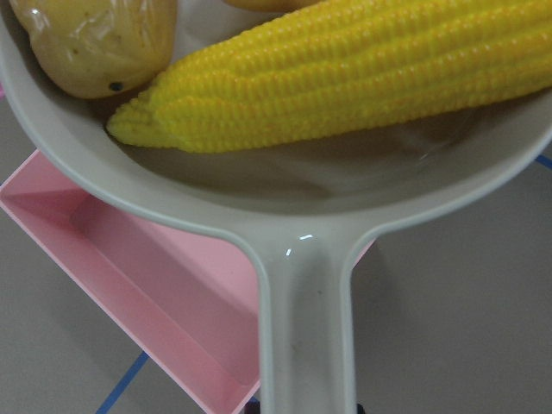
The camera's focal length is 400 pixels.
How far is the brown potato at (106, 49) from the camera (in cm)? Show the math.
Physical span ≈ 4.5 cm
Edge pixels: (32, 49), (172, 49)
Span in pixels = 172 - 32 = 140 px
Distance = focal length · physical span / span in pixels = 400 · 4.5 / 140 = 12.9 cm
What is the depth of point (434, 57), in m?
0.11
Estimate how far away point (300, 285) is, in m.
0.11
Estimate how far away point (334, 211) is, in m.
0.13
